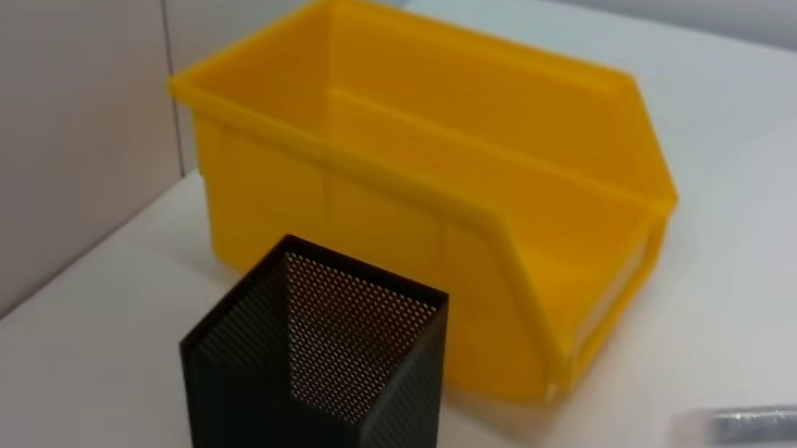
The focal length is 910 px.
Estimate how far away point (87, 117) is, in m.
0.501
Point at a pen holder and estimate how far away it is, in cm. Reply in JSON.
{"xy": [320, 390], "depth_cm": 39.9}
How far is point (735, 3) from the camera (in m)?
0.778
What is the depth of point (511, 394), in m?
0.415
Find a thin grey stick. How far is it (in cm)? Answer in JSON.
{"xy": [738, 426], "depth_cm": 41.0}
